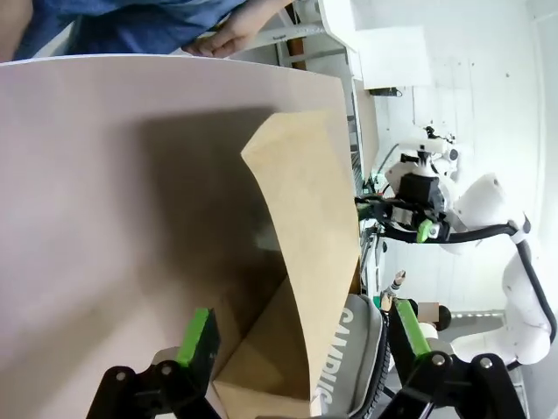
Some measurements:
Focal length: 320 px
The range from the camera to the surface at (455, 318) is 3.377 m.
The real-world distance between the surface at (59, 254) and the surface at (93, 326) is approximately 0.043 m.
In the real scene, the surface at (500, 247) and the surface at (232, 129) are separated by 3.694 m, point to point.
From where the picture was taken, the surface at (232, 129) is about 0.279 m away.
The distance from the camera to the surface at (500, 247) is 2.931 m.
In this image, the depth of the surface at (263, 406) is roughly 0.221 m.
